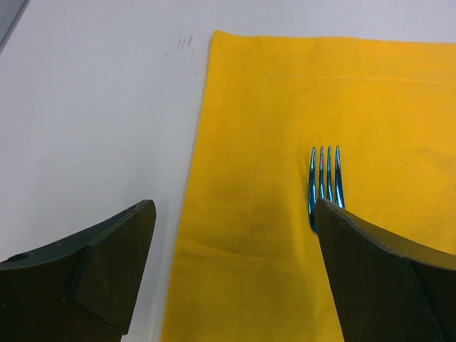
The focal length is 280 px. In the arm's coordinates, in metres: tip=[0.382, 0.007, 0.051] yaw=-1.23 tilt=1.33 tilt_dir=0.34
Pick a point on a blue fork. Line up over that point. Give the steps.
Blue fork: at (312, 183)
Spot straight below the gripper: (234, 224)
Error right in the picture ≈ 0.052 m
Error up in the picture ≈ 0.028 m
Picture right, in the arm's axes = (cos(yaw), sin(yaw)) = (cos(-1.23), sin(-1.23)) = (0.334, -0.942)
Picture up, in the arm's axes = (-sin(yaw), cos(yaw)) = (0.942, 0.334)
Move = error right * picture right + error up * picture up = 0.052 * (0.334, -0.942) + 0.028 * (0.942, 0.334) = (0.044, -0.040) m
Target = tip + move = (0.382, 0.007) + (0.044, -0.040) = (0.426, -0.033) m
Length of the move = sqrt(0.044^2 + (-0.040)^2) = 0.059 m
Lined up before moving (within 0.02 m)? 0.059 >= 0.02, so no
